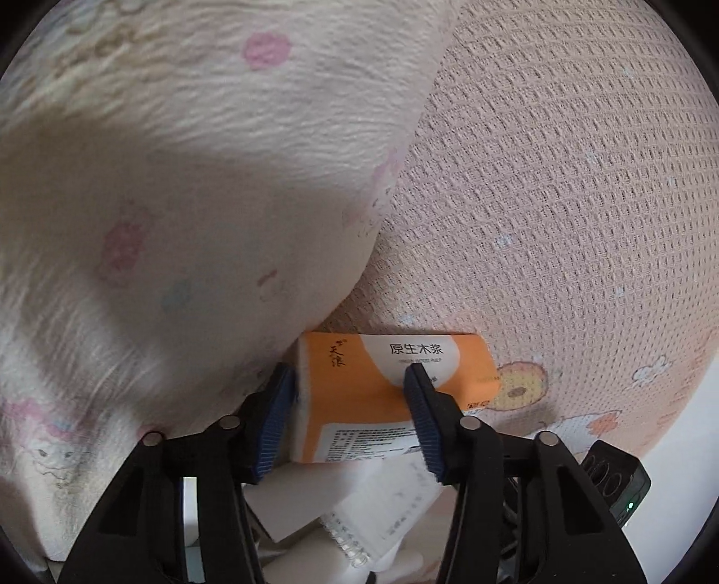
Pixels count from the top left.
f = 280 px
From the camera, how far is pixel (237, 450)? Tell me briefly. Its depth is about 6.5 centimetres.
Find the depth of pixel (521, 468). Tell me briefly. The depth is 6.1 centimetres.
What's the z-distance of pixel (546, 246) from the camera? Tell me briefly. 11.0 centimetres or so.
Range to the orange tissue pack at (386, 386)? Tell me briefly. The orange tissue pack at (386, 386) sits about 11.4 centimetres away.
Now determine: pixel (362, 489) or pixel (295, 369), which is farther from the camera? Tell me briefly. The more distant is pixel (362, 489).
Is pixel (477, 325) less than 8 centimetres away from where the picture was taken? No
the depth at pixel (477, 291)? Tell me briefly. 13.6 centimetres.
